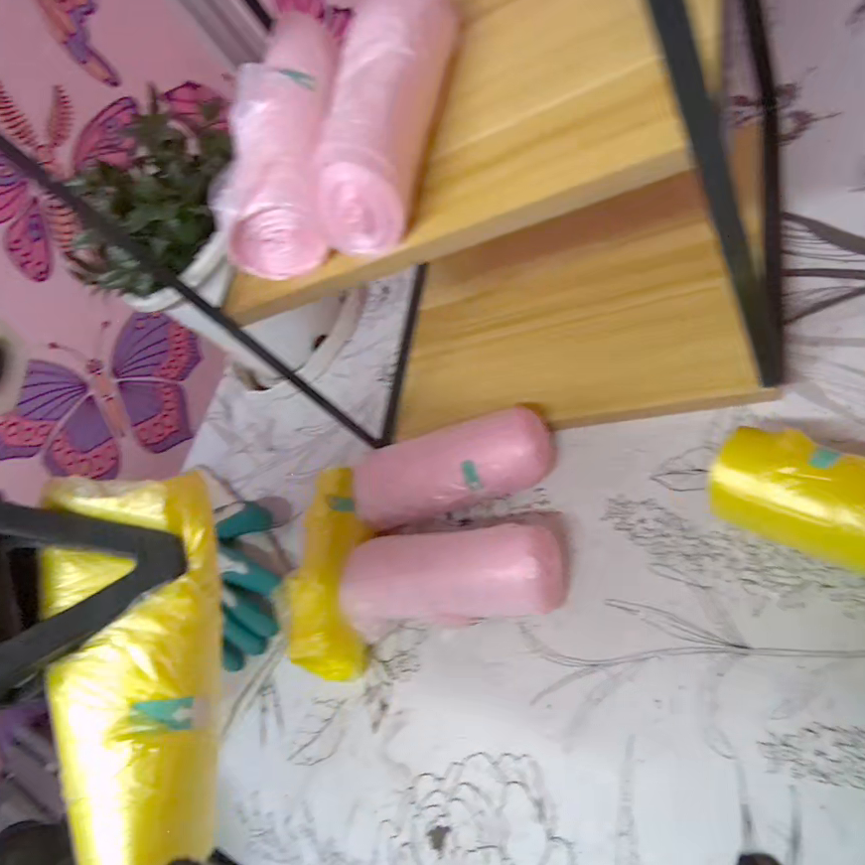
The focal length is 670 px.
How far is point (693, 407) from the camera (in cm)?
40.6
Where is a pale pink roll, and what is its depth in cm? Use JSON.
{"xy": [485, 459], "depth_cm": 43.0}
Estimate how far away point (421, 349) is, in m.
0.55
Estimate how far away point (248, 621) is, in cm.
51.3
